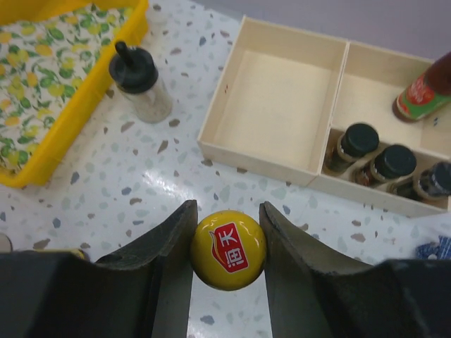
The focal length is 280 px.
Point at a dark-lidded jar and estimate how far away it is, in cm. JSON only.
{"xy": [359, 141], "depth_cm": 33.2}
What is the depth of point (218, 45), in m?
0.509
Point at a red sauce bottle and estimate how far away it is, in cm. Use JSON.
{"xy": [428, 94], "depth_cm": 38.4}
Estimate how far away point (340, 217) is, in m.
0.416
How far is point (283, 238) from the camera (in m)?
0.093
